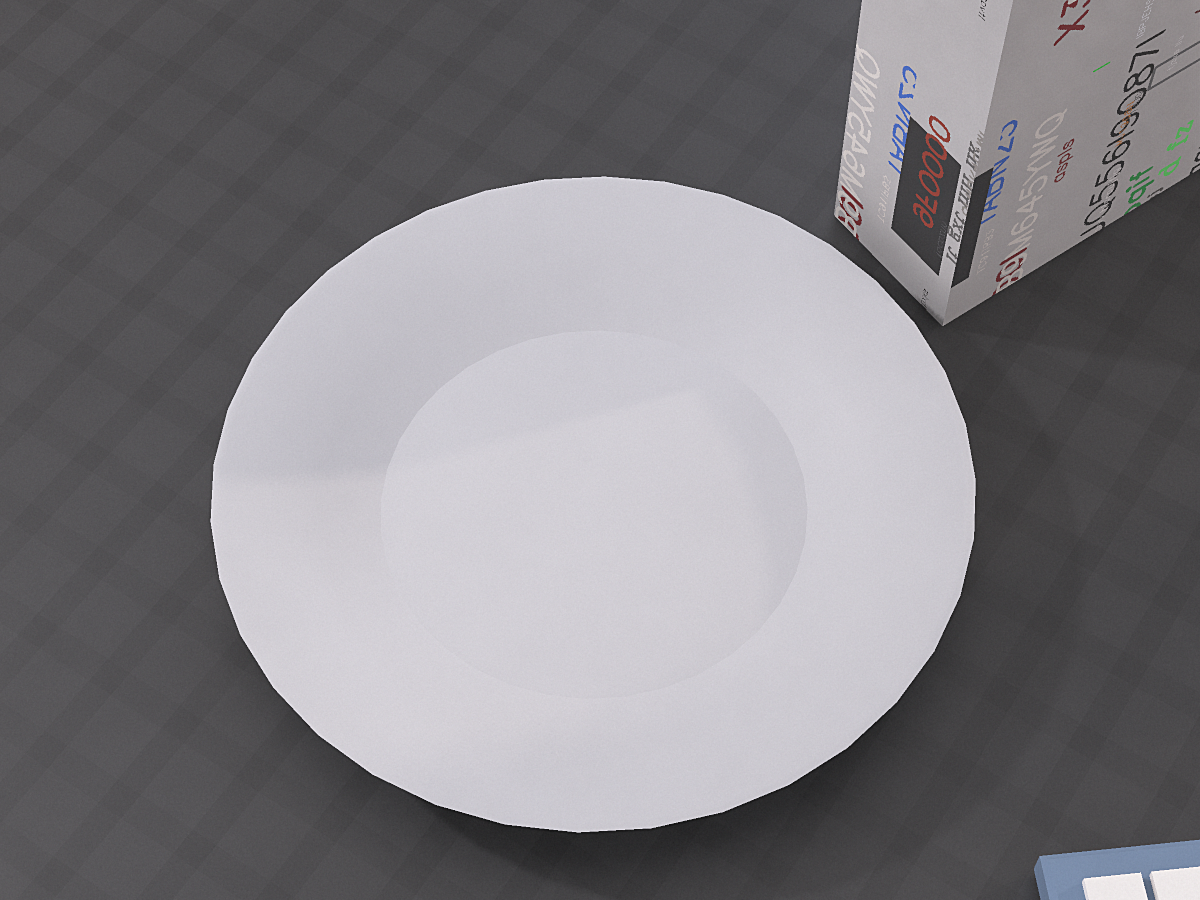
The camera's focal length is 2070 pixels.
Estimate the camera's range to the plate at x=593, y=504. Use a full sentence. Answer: From the lens, the plate at x=593, y=504 is about 65.2 centimeters away.
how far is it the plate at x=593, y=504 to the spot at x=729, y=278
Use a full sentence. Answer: Going straight from the plate at x=593, y=504 to the spot at x=729, y=278 covers 9.3 centimeters.
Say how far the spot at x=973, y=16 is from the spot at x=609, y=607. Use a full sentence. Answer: Measured in 3D, the distance from the spot at x=973, y=16 to the spot at x=609, y=607 is 20.5 centimeters.
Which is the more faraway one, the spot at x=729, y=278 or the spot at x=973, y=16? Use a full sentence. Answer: When the spot at x=729, y=278 and the spot at x=973, y=16 are compared by camera distance, the farther is the spot at x=729, y=278.
